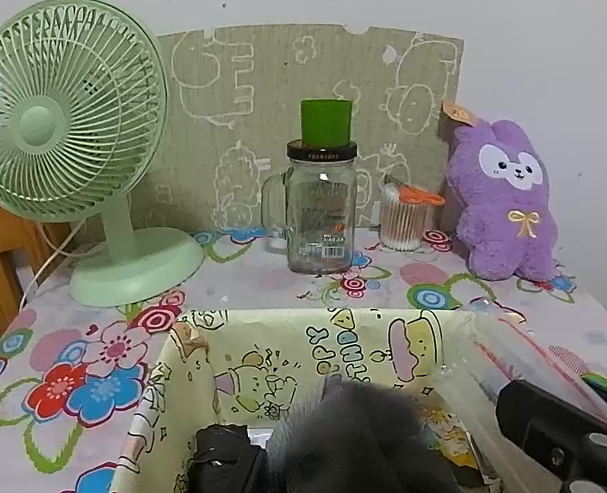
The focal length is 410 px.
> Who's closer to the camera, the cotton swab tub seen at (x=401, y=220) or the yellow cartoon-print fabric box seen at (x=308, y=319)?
the yellow cartoon-print fabric box
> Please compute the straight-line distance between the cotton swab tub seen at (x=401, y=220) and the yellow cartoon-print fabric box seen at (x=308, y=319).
about 31.6 cm
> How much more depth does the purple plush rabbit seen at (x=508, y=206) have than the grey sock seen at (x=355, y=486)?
about 36.6 cm
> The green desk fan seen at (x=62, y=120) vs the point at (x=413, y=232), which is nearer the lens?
the green desk fan seen at (x=62, y=120)
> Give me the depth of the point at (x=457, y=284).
about 43.4 cm
